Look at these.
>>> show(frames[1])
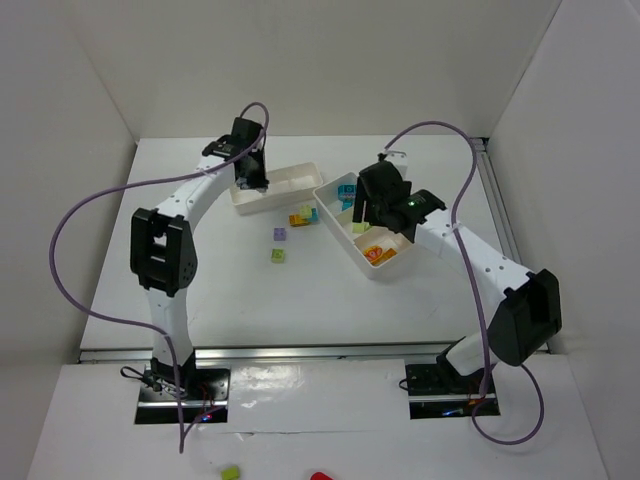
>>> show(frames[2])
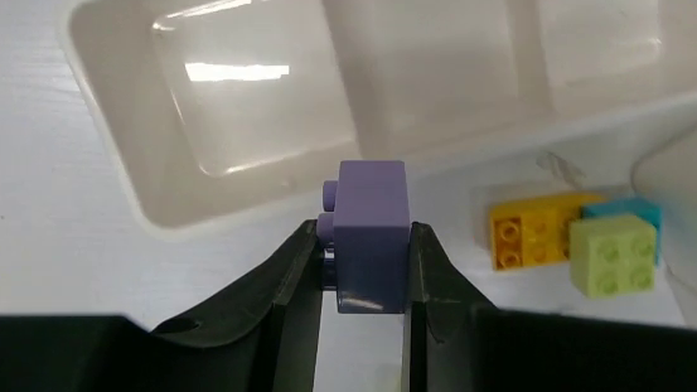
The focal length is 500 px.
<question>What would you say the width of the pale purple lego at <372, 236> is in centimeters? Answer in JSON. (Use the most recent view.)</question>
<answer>{"answer_cm": 2.5}</answer>
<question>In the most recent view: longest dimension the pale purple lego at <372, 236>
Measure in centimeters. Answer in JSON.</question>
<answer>{"answer_cm": 4.4}</answer>
